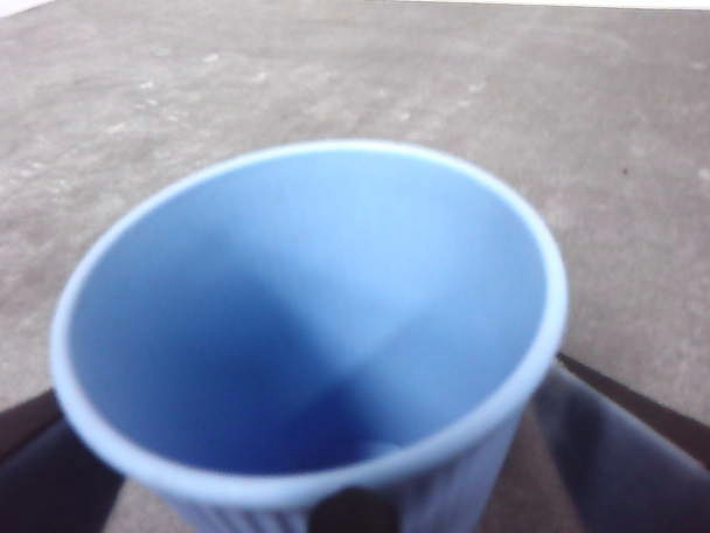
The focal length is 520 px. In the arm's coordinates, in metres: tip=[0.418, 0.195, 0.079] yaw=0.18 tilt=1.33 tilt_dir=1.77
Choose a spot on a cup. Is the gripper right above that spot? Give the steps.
Cup: at (313, 323)
Where the gripper would land: (352, 456)
Gap right in the image ≈ -0.008 m
Gap up in the image ≈ 0.008 m
Image right, in the arm's axes = (cos(yaw), sin(yaw)) = (cos(0.18), sin(0.18)) = (0.984, 0.179)
Image up, in the arm's axes = (-sin(yaw), cos(yaw)) = (-0.179, 0.984)
Move = gap right × image right + gap up × image up = -0.008 × (0.984, 0.179) + 0.008 × (-0.179, 0.984) = (-0.009, 0.006) m
Target = tip + move = (0.418, 0.195) + (-0.009, 0.006) = (0.409, 0.201) m
Length of the move = √((-0.009)² + 0.006²) = 0.011 m
Lined up (within 0.02 m)? 0.011 < 0.02, so yes
